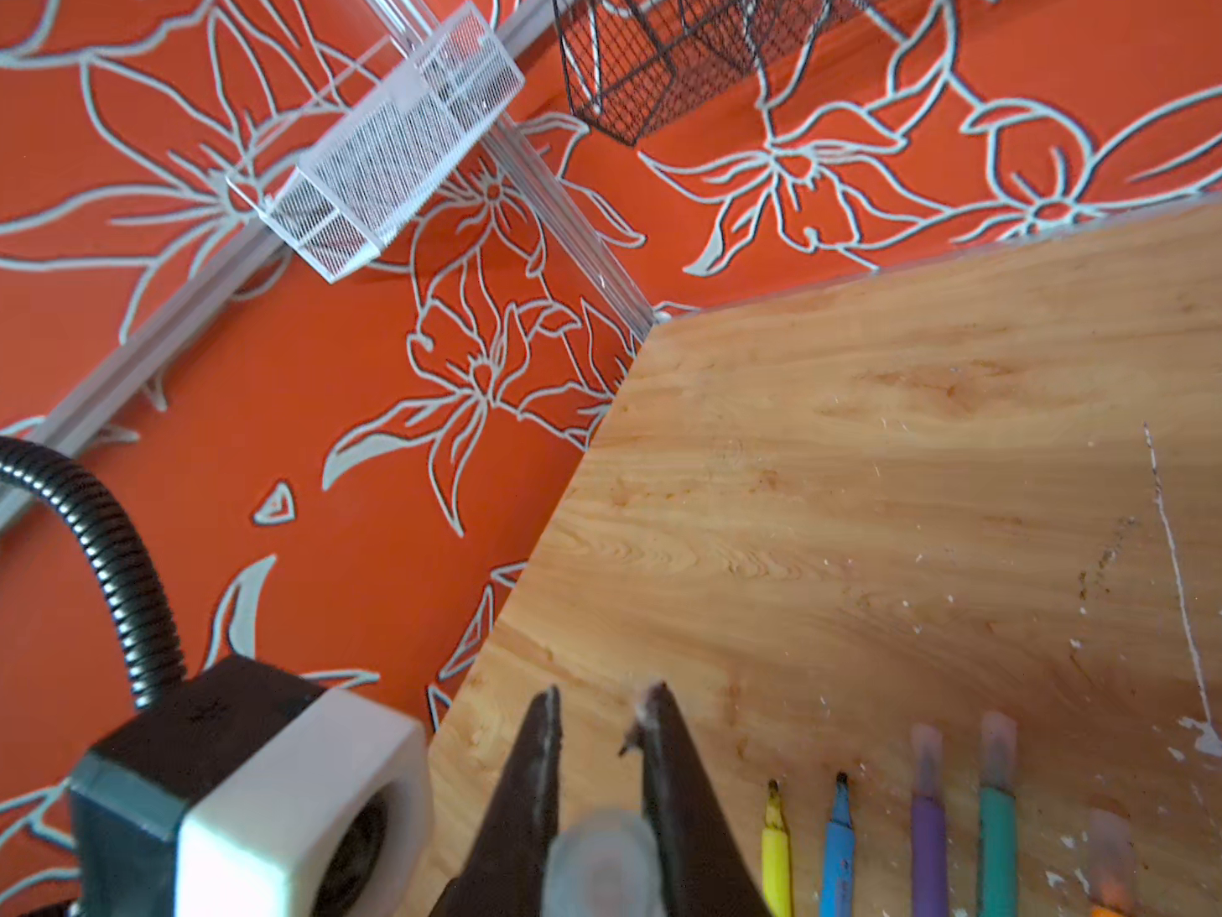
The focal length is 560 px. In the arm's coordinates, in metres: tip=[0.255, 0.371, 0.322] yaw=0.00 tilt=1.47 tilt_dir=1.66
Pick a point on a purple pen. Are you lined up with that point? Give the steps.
Purple pen: pixel (931, 796)
Going straight down, the gripper lands at: (595, 719)
Error right in the image ≈ -0.018 m (measured parallel to the ground, though from here the point appears right of the landing spot)
Error up in the image ≈ 0.083 m (measured parallel to the ground, though from here the point appears below the landing spot)
Image right, in the arm's axes = (cos(yaw), sin(yaw)) = (cos(0.00), sin(0.00)) = (1.000, 0.000)
Image up, in the arm's axes = (-sin(yaw), cos(yaw)) = (0.000, 1.000)
Move = error right * image right + error up * image up = -0.018 * (1.000, 0.000) + 0.083 * (0.000, 1.000) = (-0.018, 0.083) m
New position = tip + move = (0.255, 0.371) + (-0.018, 0.083) = (0.237, 0.454) m
Distance to move = sqrt((-0.018)^2 + 0.083^2) = 0.085 m
Lined up (within 0.02 m)? 0.085 >= 0.02, so no
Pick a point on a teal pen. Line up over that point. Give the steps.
Teal pen: pixel (998, 764)
Going straight down, the gripper lands at: (595, 719)
Error right in the image ≈ 0.020 m
Error up in the image ≈ 0.088 m (measured parallel to the ground, though from here the point appears below the landing spot)
Image right, in the arm's axes = (cos(yaw), sin(yaw)) = (cos(0.00), sin(0.00)) = (1.000, 0.000)
Image up, in the arm's axes = (-sin(yaw), cos(yaw)) = (0.000, 1.000)
Move = error right * image right + error up * image up = 0.020 * (1.000, 0.000) + 0.088 * (0.000, 1.000) = (0.020, 0.088) m
New position = tip + move = (0.255, 0.371) + (0.020, 0.088) = (0.275, 0.459) m
Distance to move = sqrt(0.020^2 + 0.088^2) = 0.090 m
Lined up before moving (within 0.02 m)? 0.090 >= 0.02, so no
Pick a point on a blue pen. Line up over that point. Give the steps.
Blue pen: pixel (841, 835)
Going straight down, the gripper lands at: (595, 719)
Error right in the image ≈ -0.070 m (measured parallel to the ground, though from here the point appears right of the landing spot)
Error up in the image ≈ 0.078 m (measured parallel to the ground, though from here the point appears below the landing spot)
Image right, in the arm's axes = (cos(yaw), sin(yaw)) = (cos(0.00), sin(0.00)) = (1.000, 0.000)
Image up, in the arm's axes = (-sin(yaw), cos(yaw)) = (0.000, 1.000)
Move = error right * image right + error up * image up = -0.070 * (1.000, 0.000) + 0.078 * (0.000, 1.000) = (-0.070, 0.078) m
New position = tip + move = (0.255, 0.371) + (-0.070, 0.078) = (0.185, 0.449) m
Distance to move = sqrt((-0.070)^2 + 0.078^2) = 0.105 m
Lined up before moving (within 0.02 m)? 0.105 >= 0.02, so no
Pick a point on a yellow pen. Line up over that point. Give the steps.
Yellow pen: pixel (774, 838)
Going straight down, the gripper lands at: (595, 719)
Error right in the image ≈ -0.109 m (measured parallel to the ground, though from here the point appears right of the landing spot)
Error up in the image ≈ 0.084 m (measured parallel to the ground, though from here the point appears below the landing spot)
Image right, in the arm's axes = (cos(yaw), sin(yaw)) = (cos(0.00), sin(0.00)) = (1.000, 0.000)
Image up, in the arm's axes = (-sin(yaw), cos(yaw)) = (0.000, 1.000)
Move = error right * image right + error up * image up = -0.109 * (1.000, 0.000) + 0.084 * (0.000, 1.000) = (-0.109, 0.084) m
New position = tip + move = (0.255, 0.371) + (-0.109, 0.084) = (0.146, 0.455) m
Distance to move = sqrt((-0.109)^2 + 0.084^2) = 0.138 m
Lined up before moving (within 0.02 m)? 0.138 >= 0.02, so no
